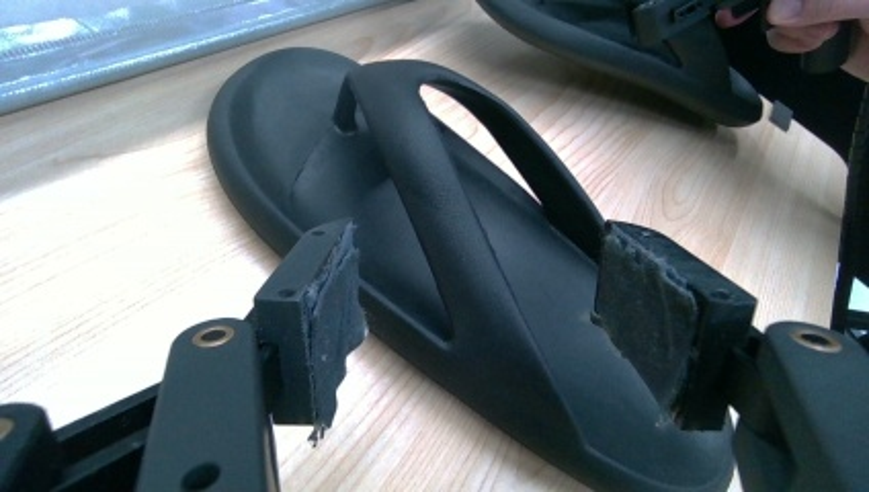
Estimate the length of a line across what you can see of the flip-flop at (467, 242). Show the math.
True size ≈ 28.1 cm
Edges: (254, 62), (730, 465)
Size in the image = √((730 − 254)² + (465 − 62)²) = 624 px
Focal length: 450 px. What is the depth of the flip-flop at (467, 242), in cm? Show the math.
Distance = focal length × true size / size in the image = 450 × 28.1 / 624 = 20.3 cm
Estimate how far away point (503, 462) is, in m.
0.178
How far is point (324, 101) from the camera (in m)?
0.225
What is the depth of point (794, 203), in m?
0.362
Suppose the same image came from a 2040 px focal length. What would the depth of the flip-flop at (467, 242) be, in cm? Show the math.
Distance = focal length × true size / size in the image = 2040 × 28.1 / 624 = 91.9 cm
